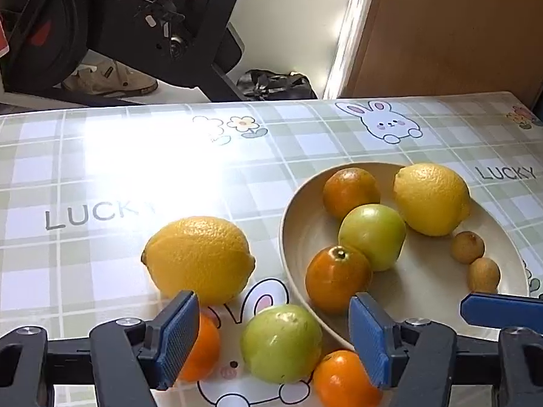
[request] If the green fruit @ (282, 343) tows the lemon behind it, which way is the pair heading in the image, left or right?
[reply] left
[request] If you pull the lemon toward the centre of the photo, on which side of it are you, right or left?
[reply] left
